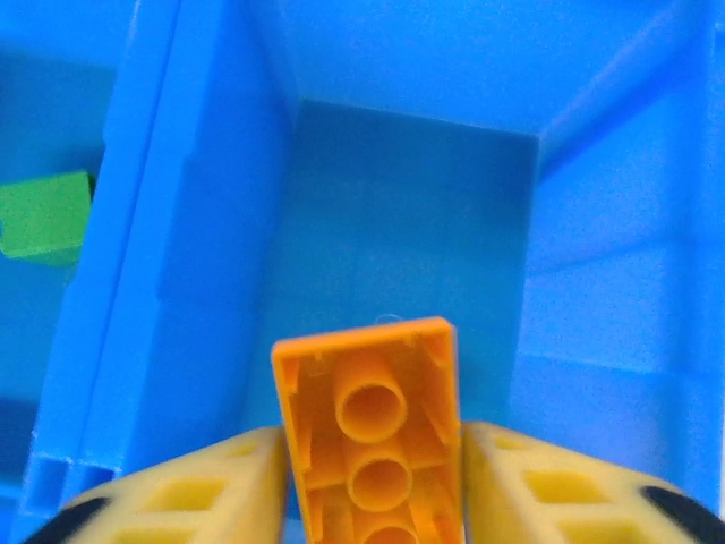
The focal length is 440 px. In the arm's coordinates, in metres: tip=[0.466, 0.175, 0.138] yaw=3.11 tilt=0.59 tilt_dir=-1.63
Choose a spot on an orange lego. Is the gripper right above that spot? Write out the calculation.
Orange lego: at (368, 397)
Where the gripper would land: (373, 445)
Gap right in the image ≈ 0.000 m
Gap up in the image ≈ 0.012 m
Image right, in the arm's axes = (cos(yaw), sin(yaw)) = (cos(3.11), sin(3.11)) = (-1.000, 0.032)
Image up, in the arm's axes = (-sin(yaw), cos(yaw)) = (-0.032, -1.000)
Move = gap right * image right + gap up * image up = 0.000 * (-1.000, 0.032) + 0.012 * (-0.032, -1.000) = (0.000, -0.012) m
Goal = tip + move = (0.466, 0.175) + (0.000, -0.012) = (0.466, 0.163) m
Length of the move = sqrt(0.000^2 + (-0.012)^2) = 0.012 m
Lined up (within 0.02 m)? 0.012 < 0.02, so yes
